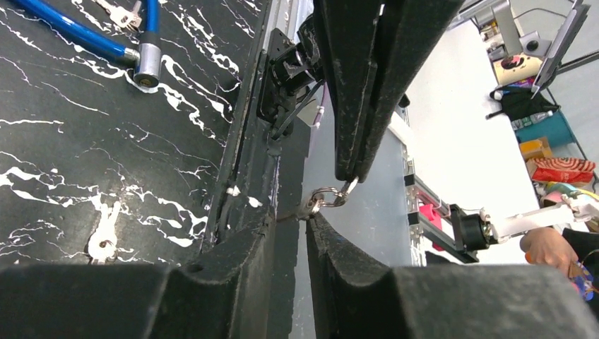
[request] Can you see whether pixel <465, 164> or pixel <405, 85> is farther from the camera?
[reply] Pixel <465, 164>.
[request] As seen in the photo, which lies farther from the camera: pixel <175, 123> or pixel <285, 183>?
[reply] Pixel <285, 183>.
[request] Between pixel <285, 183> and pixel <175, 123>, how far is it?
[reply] 17.4 cm.
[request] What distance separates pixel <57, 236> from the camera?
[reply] 23.4 cm.
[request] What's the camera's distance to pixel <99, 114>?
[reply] 28.3 cm.
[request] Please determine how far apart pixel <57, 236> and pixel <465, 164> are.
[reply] 255.7 cm.
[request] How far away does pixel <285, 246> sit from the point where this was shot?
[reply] 41.1 cm.
